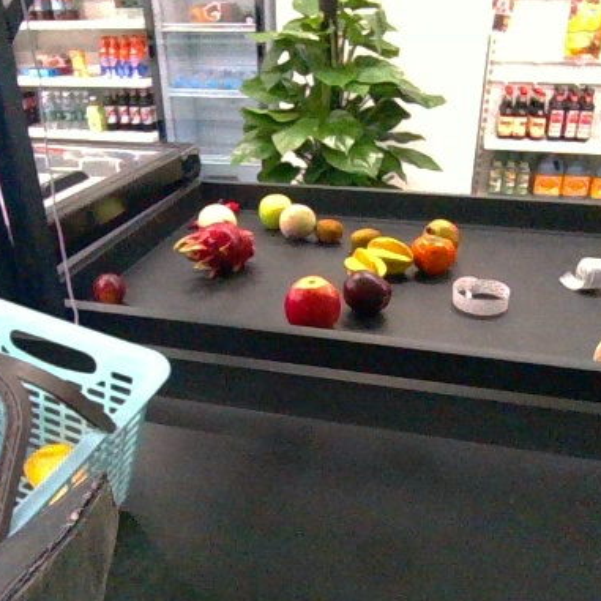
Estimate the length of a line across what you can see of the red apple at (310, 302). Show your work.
Actual size ≈ 9.2 cm
Edge pixels: (284, 302), (339, 302)
Size in pixels = 339 - 284 = 55 px
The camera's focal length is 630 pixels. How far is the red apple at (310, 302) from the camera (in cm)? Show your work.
Depth = focal length * actual size / size in pixels = 630 * 9.2 / 55 = 105.4 cm
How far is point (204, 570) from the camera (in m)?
0.63
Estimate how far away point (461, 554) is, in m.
0.64
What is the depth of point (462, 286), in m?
1.15
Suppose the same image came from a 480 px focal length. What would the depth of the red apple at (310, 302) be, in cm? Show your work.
Depth = focal length * actual size / size in pixels = 480 * 9.2 / 55 = 80.3 cm
